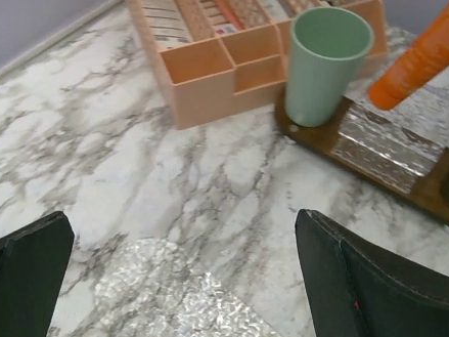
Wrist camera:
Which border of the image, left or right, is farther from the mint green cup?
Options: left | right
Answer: left
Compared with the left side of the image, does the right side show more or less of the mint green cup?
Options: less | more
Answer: more
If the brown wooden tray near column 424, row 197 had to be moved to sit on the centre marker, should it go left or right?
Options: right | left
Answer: left
